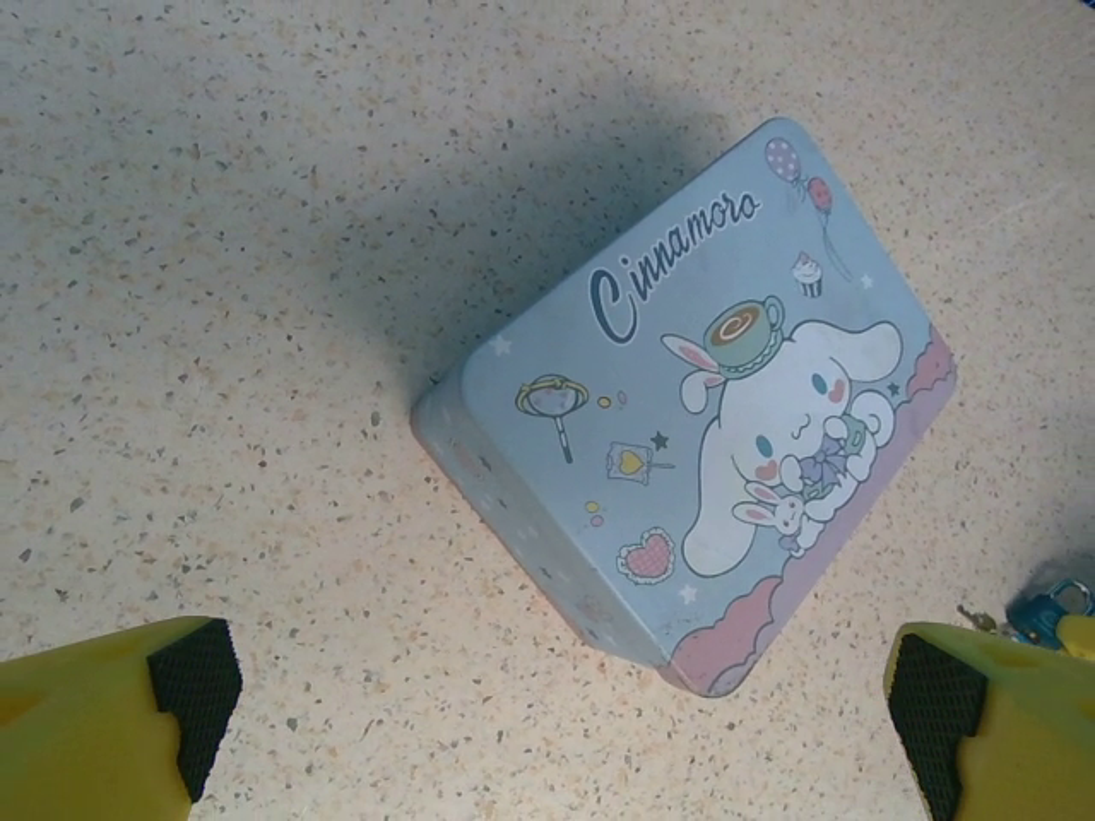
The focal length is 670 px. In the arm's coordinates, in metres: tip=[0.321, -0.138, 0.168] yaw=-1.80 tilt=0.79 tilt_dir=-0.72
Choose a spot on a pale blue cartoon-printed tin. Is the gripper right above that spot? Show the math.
Pale blue cartoon-printed tin: at (685, 428)
Spot straight below the gripper: (365, 589)
Gap right in the image ≈ 0.082 m
Gap up in the image ≈ 0.051 m
Image right, in the arm's axes = (cos(yaw), sin(yaw)) = (cos(-1.80), sin(-1.80)) = (-0.227, -0.974)
Image up, in the arm's axes = (-sin(yaw), cos(yaw)) = (0.974, -0.227)
Move = gap right * image right + gap up * image up = 0.082 * (-0.227, -0.974) + 0.051 * (0.974, -0.227) = (0.031, -0.091) m
New position = tip + move = (0.321, -0.138) + (0.031, -0.091) = (0.352, -0.229) m
Length of the move = sqrt(0.031^2 + (-0.091)^2) = 0.096 m
Lined up (within 0.02 m)? 0.096 >= 0.02, so no
